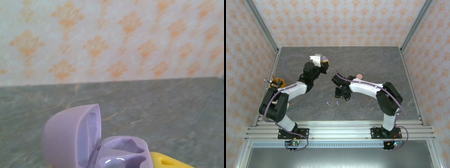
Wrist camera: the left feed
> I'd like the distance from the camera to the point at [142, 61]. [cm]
Somewhere near 53.6 cm.
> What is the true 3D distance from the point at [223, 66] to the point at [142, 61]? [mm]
About 372 mm apart.
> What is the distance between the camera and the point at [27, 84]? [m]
The camera is 0.437 m from the point at [27, 84].
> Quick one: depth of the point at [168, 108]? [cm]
It's about 49.0 cm away.
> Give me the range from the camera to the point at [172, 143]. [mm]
It's 394 mm away.
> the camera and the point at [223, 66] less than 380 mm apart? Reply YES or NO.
NO
